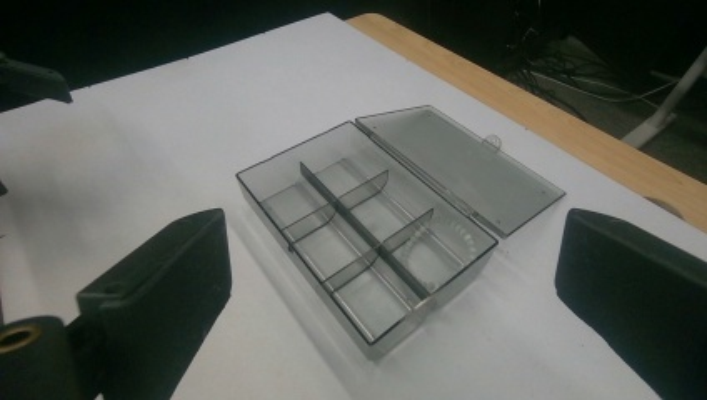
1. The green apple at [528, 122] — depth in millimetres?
I don't see a green apple.
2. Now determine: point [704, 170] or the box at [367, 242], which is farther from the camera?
Point [704, 170], it's more distant.
